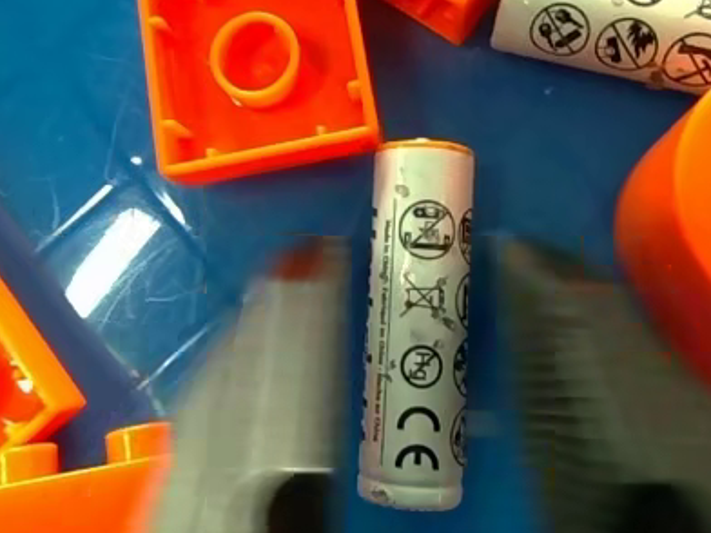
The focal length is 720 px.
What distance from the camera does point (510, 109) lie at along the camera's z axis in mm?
108

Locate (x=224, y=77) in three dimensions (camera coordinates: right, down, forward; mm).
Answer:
(-19, -27, 99)

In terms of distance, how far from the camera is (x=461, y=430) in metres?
0.098

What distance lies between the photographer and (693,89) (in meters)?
0.101

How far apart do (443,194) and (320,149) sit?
0.018m

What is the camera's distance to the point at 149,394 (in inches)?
4.25

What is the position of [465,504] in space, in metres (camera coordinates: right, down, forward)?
(0.016, 0.034, 0.106)

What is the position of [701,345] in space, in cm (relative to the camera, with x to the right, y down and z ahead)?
(4.0, 0.9, 8.6)

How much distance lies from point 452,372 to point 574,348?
0.025 metres

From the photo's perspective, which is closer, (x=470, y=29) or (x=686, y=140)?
(x=686, y=140)

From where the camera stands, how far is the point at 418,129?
109 mm

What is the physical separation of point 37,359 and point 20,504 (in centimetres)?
2.1

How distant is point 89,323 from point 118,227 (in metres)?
0.015

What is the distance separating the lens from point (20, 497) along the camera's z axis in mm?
86

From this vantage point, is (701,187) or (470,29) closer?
(701,187)

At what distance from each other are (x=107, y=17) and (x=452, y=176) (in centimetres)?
6.3

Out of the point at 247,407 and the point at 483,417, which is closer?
the point at 247,407

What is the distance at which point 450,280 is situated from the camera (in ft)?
0.318

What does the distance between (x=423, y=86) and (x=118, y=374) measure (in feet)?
0.210

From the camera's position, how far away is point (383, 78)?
110 millimetres

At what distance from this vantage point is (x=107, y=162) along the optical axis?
0.364 feet
